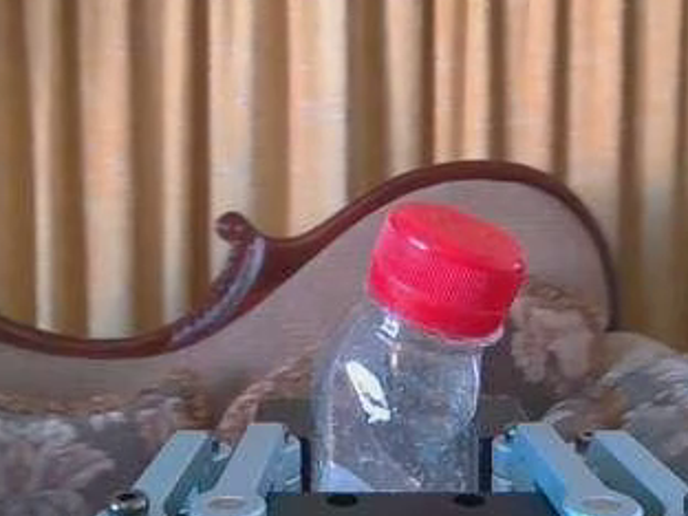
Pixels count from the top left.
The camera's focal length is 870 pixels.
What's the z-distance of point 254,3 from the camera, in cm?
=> Roughly 223.6cm from the viewpoint.
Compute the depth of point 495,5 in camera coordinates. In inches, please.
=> Around 91.2in.
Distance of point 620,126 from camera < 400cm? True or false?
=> true
